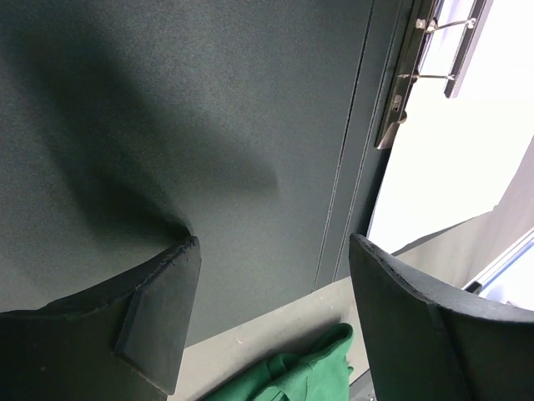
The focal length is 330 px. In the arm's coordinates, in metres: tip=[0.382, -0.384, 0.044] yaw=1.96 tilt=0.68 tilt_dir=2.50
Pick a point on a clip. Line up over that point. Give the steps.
Clip: at (425, 76)
Spot straight below the gripper: (249, 221)
Error right in the image ≈ 0.110 m
Error up in the image ≈ 0.059 m
Image right, in the arm's axes = (cos(yaw), sin(yaw)) = (cos(1.96), sin(1.96)) = (-0.379, 0.925)
Image up, in the arm's axes = (-sin(yaw), cos(yaw)) = (-0.925, -0.379)
Move = error right · image right + error up · image up = 0.110 · (-0.379, 0.925) + 0.059 · (-0.925, -0.379) = (-0.096, 0.079) m
Goal = tip + move = (0.382, -0.384) + (-0.096, 0.079) = (0.286, -0.305) m
Length of the move = √((-0.096)² + 0.079²) = 0.124 m
Lined up before the move (within 0.02 m)? 0.124 ≥ 0.02, so no
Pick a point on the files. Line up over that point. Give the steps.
Files: at (451, 158)
Spot straight below the gripper: (249, 221)
Error right in the image ≈ 0.176 m
Error up in the image ≈ -0.008 m (measured in the arm's xy plane; from this camera angle, the point appears above the landing spot)
Image right, in the arm's axes = (cos(yaw), sin(yaw)) = (cos(1.96), sin(1.96)) = (-0.379, 0.925)
Image up, in the arm's axes = (-sin(yaw), cos(yaw)) = (-0.925, -0.379)
Move = error right · image right + error up · image up = 0.176 · (-0.379, 0.925) + (-0.008) · (-0.925, -0.379) = (-0.059, 0.166) m
Goal = tip + move = (0.382, -0.384) + (-0.059, 0.166) = (0.323, -0.218) m
Length of the move = √((-0.059)² + 0.166²) = 0.176 m
Lined up before the move (within 0.02 m)? 0.176 ≥ 0.02, so no
